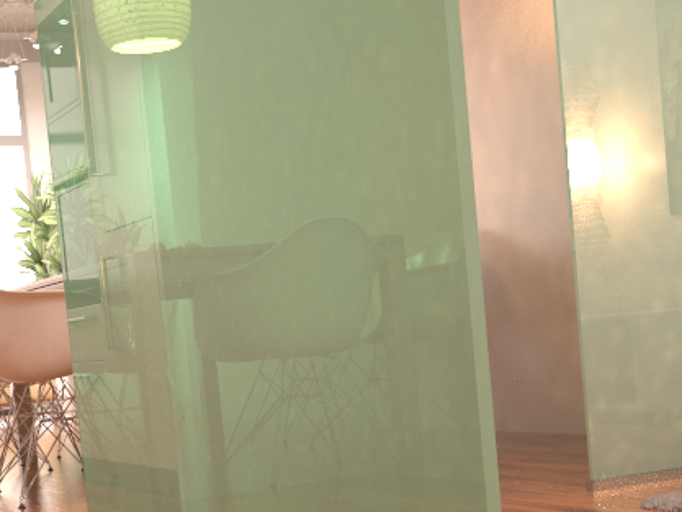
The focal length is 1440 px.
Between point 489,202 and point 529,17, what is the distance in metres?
0.77

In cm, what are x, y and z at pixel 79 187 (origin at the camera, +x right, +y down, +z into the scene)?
(-42, -11, 232)

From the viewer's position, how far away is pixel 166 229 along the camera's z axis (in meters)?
1.96

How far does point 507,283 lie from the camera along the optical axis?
6.00m

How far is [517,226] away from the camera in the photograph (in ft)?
19.4

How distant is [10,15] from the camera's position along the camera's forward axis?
12.5 metres

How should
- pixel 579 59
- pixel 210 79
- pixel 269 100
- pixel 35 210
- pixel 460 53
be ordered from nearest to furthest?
pixel 460 53 < pixel 269 100 < pixel 210 79 < pixel 579 59 < pixel 35 210

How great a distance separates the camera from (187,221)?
6.19 feet

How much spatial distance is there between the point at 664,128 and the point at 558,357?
182cm

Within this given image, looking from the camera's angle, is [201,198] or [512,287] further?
[512,287]

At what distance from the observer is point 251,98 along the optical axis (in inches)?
65.9

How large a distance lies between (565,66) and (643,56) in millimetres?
256

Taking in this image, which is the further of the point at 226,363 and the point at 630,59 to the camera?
the point at 630,59

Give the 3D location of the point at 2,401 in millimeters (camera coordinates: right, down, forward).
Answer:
(-2609, 1112, 10976)

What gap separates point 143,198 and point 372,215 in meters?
0.69

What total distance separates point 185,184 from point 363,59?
52 cm

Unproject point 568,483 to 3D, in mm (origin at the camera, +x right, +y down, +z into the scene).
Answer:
(641, 640, 4060)

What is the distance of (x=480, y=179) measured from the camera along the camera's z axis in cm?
615

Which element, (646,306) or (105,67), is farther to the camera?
(646,306)

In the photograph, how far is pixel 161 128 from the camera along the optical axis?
1.95 meters

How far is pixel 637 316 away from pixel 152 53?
2.29 metres

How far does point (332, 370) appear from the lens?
5.01 ft

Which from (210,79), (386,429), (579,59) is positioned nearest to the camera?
(386,429)
